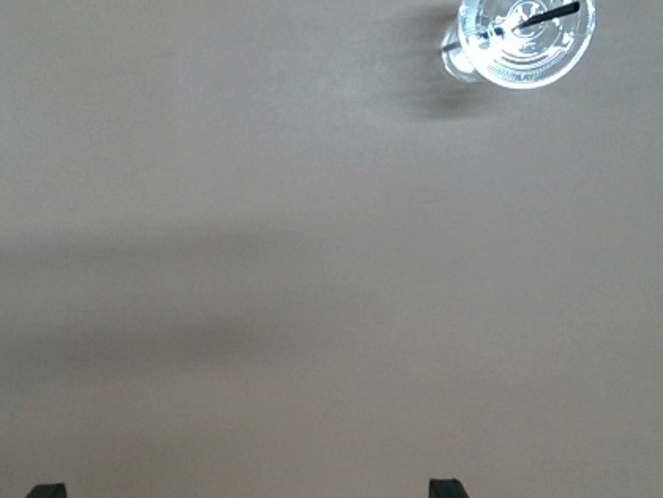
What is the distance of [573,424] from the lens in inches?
25.97

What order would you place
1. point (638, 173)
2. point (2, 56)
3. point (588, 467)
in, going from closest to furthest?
point (2, 56)
point (638, 173)
point (588, 467)

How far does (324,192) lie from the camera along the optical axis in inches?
23.83

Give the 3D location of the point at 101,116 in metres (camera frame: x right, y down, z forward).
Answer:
(-0.224, -0.129, 0.583)

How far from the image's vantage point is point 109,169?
0.59 m

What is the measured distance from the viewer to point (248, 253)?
0.61 meters

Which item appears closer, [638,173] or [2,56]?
[2,56]

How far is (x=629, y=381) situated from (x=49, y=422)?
0.62 meters

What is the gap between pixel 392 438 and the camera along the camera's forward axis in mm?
654

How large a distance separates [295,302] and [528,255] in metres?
0.24

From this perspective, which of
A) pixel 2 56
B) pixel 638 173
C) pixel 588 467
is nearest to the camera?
pixel 2 56

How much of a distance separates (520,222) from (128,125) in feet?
1.30

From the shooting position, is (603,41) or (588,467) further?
(588,467)

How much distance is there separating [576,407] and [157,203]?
48.5cm

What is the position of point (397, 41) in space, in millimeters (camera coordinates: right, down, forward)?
(60, -194, 584)

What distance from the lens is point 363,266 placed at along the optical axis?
0.62 m

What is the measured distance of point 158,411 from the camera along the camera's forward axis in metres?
0.64

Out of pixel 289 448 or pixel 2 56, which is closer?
pixel 2 56

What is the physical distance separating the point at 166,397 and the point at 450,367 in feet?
0.99

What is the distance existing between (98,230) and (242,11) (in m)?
0.25

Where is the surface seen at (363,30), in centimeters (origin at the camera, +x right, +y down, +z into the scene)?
(2.9, -20.4, 58.1)

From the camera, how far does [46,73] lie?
0.57 m

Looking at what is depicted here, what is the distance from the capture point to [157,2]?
56.8cm
